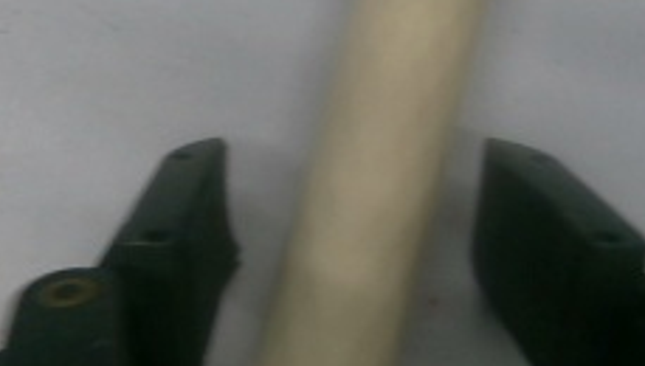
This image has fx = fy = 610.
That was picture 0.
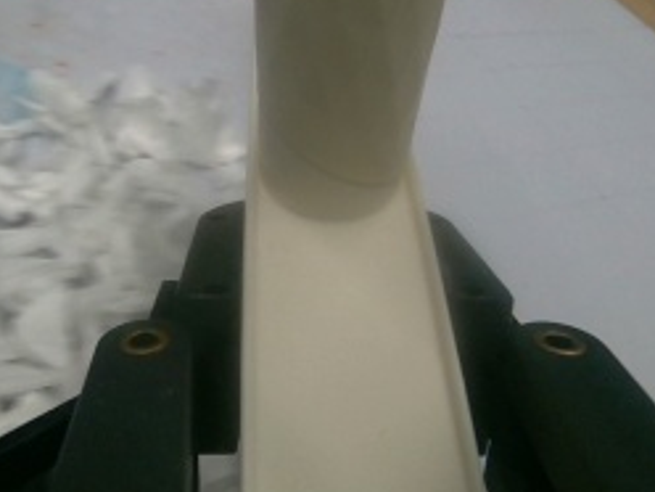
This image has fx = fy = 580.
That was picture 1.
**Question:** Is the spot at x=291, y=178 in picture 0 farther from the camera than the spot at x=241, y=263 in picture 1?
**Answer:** yes

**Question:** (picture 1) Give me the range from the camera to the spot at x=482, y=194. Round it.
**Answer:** about 24cm

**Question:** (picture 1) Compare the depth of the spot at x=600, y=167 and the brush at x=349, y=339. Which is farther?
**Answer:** the spot at x=600, y=167

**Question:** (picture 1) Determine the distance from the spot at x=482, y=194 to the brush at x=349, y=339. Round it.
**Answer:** about 17cm

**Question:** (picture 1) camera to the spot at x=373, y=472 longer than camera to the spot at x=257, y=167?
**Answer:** no

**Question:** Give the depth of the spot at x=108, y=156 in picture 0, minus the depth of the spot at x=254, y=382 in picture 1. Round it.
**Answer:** 4cm

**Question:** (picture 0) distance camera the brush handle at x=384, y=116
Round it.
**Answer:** about 10cm

